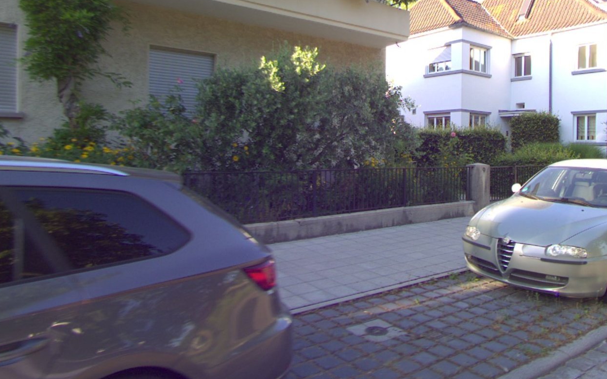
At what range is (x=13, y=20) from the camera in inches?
306

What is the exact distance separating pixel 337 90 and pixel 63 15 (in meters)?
4.66

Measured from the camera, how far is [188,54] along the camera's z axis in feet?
31.5

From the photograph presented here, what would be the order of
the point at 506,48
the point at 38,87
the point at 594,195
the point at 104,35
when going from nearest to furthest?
the point at 594,195, the point at 38,87, the point at 104,35, the point at 506,48

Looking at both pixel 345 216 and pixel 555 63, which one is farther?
pixel 555 63

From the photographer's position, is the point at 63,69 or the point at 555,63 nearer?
the point at 63,69

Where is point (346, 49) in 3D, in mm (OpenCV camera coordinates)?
(1049, -3257, 11437)

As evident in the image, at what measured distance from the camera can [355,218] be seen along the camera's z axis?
8.20 m

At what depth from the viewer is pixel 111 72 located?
8.78 metres

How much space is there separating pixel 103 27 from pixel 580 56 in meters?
20.5

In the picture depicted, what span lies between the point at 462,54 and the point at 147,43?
15.8 metres

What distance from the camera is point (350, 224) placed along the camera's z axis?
8.13m

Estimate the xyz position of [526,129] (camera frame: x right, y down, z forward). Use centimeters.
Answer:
(992, -252, 2038)

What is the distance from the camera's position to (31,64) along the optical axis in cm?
745

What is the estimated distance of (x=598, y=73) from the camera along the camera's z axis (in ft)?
64.1

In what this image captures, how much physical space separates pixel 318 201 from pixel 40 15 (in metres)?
5.17

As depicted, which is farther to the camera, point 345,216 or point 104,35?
point 104,35

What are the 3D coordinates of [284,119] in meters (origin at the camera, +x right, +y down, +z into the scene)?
(-0.30, -1.10, 7.89)

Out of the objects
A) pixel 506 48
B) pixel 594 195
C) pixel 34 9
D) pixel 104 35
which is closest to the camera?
pixel 594 195

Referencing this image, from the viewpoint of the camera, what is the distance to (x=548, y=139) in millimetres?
20228

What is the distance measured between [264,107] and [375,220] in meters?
2.69

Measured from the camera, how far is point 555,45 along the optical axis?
69.3 feet

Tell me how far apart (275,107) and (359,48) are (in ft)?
15.5
